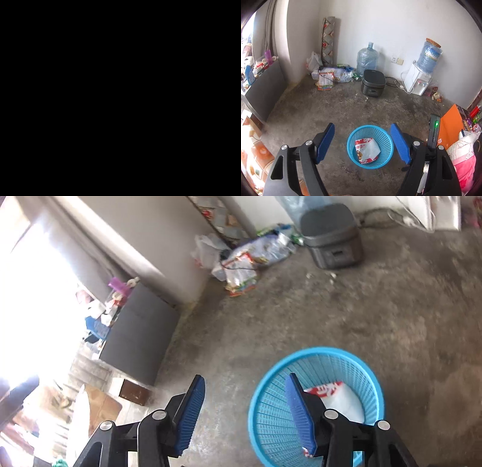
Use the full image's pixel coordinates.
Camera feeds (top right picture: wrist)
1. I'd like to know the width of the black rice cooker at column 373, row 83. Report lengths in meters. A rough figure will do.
About 0.23 meters.
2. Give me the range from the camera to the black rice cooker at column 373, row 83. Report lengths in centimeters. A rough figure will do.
Somewhere near 85 centimeters.
